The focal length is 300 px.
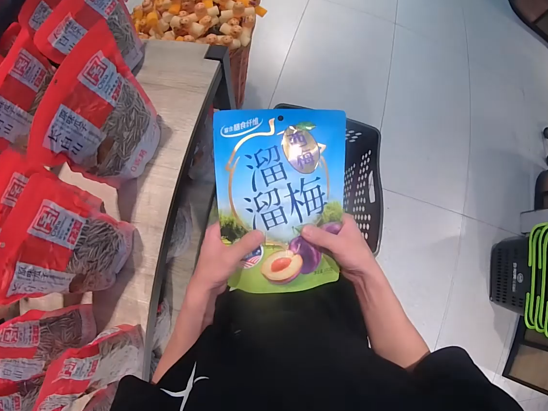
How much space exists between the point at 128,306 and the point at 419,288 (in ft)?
4.862

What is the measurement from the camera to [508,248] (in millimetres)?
1299

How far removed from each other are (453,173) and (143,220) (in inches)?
65.59

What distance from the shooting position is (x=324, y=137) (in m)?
0.384

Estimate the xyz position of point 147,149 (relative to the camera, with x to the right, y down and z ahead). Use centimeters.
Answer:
(-24.6, -10.8, 53.4)

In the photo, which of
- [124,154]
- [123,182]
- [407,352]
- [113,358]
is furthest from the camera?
[123,182]

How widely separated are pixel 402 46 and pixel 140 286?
2043 mm

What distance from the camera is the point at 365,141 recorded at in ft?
3.438

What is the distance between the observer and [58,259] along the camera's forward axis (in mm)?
350

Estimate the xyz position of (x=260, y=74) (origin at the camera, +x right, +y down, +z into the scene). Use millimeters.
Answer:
(-87, -735, 1571)

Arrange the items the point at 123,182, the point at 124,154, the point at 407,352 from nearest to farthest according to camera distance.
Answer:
1. the point at 407,352
2. the point at 124,154
3. the point at 123,182

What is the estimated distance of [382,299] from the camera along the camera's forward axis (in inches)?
15.20

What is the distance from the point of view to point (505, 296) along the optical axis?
4.153ft

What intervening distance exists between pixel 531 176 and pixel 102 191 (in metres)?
2.535

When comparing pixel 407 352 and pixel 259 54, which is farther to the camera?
pixel 259 54

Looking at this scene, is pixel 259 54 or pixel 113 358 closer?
pixel 113 358

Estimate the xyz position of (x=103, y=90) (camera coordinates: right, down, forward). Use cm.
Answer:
(-26.1, -17.2, 37.3)

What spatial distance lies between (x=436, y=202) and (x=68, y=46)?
5.697 ft

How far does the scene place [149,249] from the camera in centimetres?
53.8

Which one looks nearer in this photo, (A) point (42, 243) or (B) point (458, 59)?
(A) point (42, 243)

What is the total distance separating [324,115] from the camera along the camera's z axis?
0.388 metres

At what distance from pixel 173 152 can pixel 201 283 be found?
0.300m

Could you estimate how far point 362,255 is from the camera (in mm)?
381
